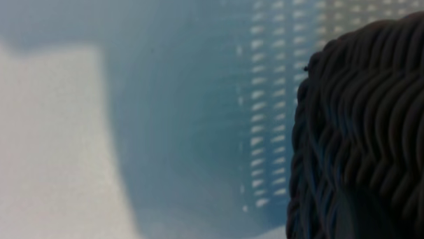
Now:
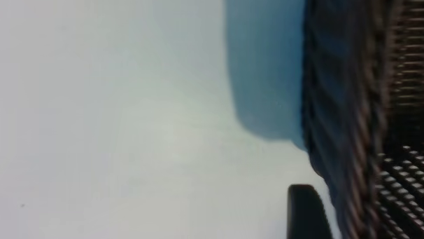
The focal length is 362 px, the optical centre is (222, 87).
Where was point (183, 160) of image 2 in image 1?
out of view
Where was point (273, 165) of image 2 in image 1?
out of view
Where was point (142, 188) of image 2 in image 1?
out of view
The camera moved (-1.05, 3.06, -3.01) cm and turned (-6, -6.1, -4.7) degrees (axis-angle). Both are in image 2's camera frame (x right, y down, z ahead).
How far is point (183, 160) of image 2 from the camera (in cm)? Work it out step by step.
Same point in image 1: out of view, so can't triangulate
Depth by eye: about 16.0 cm
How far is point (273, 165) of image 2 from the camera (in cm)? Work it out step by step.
Same point in image 1: out of view, so can't triangulate
Depth by eye: about 17.8 cm
